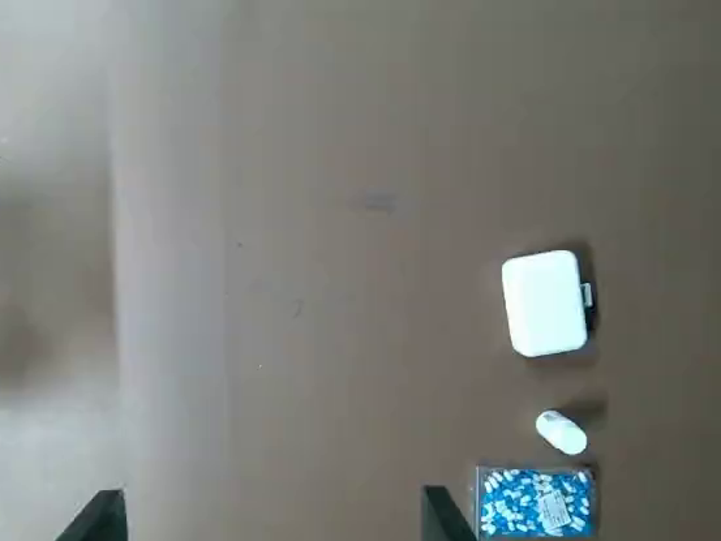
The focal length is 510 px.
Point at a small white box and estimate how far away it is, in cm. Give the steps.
Pixel: (543, 283)
Opposite edges: (537, 254), (552, 353)
Size in the image = √((552 − 537)² + (353 − 254)²) = 100 px
Real size ≈ 10.7 cm
Depth = focal length × real size ÷ size in the image = 510 × 10.7 ÷ 100 = 54.6 cm
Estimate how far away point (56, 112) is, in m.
0.568
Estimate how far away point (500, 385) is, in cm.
57.6
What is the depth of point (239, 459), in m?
0.598
